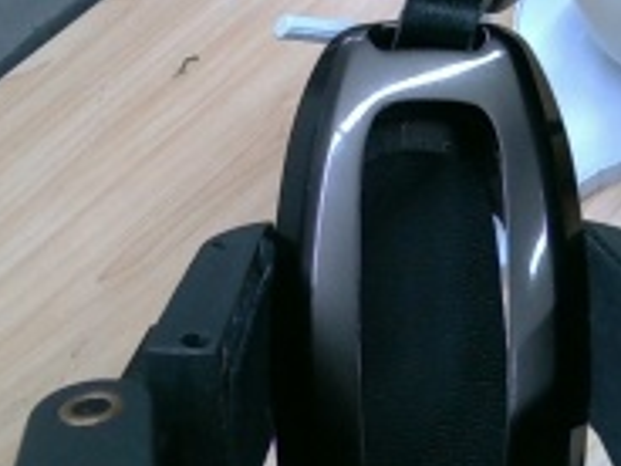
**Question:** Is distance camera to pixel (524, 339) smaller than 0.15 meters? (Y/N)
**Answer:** Y

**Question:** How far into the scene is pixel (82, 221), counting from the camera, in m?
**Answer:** around 0.421 meters

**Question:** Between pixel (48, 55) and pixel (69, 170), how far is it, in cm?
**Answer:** around 9.9 centimeters

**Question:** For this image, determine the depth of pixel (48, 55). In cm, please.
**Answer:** around 49.2 centimeters

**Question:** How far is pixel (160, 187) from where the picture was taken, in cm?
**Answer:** around 41.7 centimeters

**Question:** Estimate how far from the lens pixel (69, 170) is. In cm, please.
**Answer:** around 44.2 centimeters

